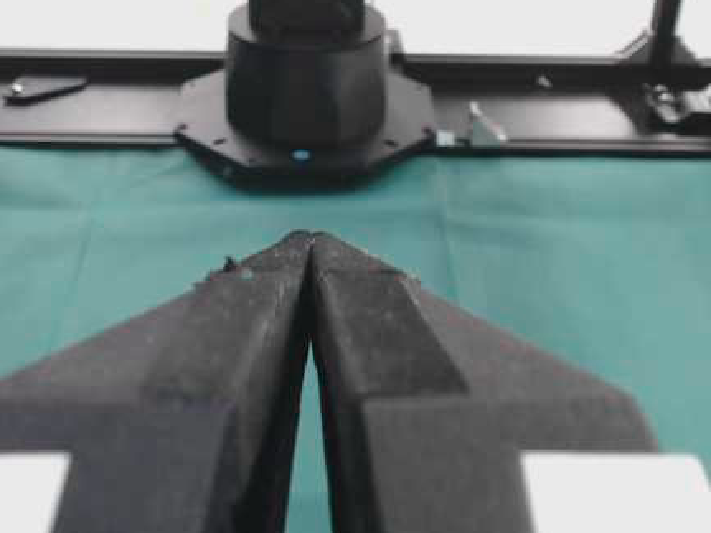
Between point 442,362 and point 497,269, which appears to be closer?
point 442,362

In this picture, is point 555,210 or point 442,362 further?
point 555,210

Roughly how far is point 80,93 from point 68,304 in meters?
0.260

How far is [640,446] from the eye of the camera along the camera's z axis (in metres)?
0.061

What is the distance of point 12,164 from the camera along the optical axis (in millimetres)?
661

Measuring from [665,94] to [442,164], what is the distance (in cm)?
23.0

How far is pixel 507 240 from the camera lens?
25.45 inches

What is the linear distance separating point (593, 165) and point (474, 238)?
13.5 cm

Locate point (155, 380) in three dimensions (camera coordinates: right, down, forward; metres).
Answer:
(-0.013, 0.007, 0.066)

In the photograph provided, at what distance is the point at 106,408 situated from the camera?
0.060m

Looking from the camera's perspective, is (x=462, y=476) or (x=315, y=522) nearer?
(x=462, y=476)

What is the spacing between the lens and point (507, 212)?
66.9 cm

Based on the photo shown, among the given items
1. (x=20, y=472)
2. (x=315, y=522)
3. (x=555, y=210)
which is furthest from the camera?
(x=555, y=210)

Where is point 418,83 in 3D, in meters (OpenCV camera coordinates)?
(0.049, -0.144, 0.823)

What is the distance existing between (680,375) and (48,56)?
516mm

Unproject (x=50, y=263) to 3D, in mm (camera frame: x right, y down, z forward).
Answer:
(-173, -2, 587)

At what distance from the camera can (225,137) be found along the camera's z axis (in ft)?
2.264

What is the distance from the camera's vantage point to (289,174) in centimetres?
66.7

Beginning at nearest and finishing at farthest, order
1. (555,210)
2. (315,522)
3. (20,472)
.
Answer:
(20,472), (315,522), (555,210)

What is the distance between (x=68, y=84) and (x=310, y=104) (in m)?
0.210

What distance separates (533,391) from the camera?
0.212ft

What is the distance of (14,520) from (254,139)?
2.120 feet

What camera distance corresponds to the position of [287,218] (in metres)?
0.646
